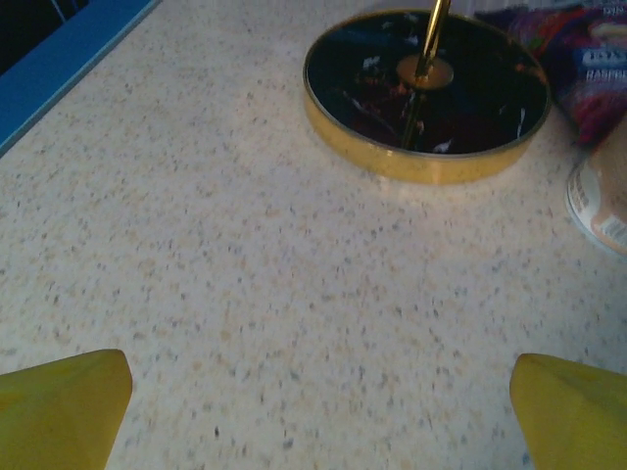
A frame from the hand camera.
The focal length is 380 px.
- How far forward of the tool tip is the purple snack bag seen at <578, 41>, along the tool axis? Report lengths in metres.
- 0.199 metres.
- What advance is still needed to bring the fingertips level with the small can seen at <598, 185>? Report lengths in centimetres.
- 11.3 centimetres.
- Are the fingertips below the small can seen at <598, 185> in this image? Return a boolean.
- True.
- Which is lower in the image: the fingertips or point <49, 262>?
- The fingertips.
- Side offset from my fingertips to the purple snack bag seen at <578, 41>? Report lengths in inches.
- Right: 6.3 inches.
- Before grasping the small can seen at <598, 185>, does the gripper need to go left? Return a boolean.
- False
